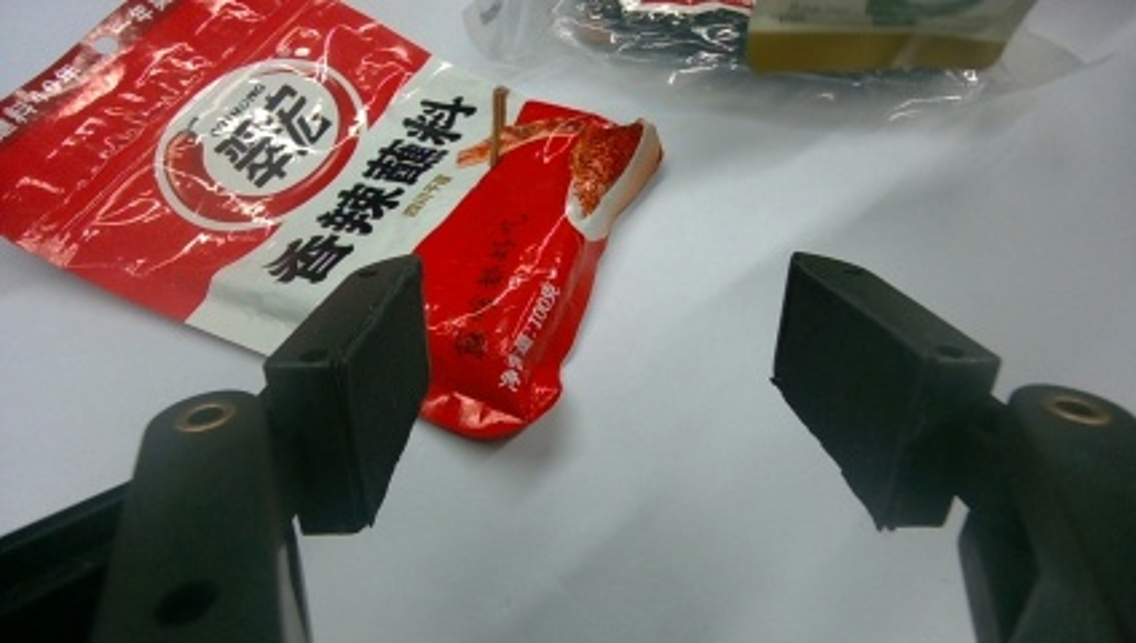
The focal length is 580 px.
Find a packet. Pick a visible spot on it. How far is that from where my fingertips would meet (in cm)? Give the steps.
Where the fingertips would meet: pixel (593, 296), depth ≈ 10.8 cm
Packet: pixel (250, 148), depth ≈ 22.0 cm
Ahead = object depth - fingertip depth = 22.0 - 10.8 = 11.2 cm
Right of the fingertips ≈ -12.5 cm
Down from the fingertips ≈ -6.1 cm
Total distance = sqrt(ahead^2 + right^2 + down^2) = sqrt(11.2^2 + (-12.5)^2 + (-6.1)^2) = 17.9 cm
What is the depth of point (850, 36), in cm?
25.3
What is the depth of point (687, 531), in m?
0.156
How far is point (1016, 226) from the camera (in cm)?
22.8
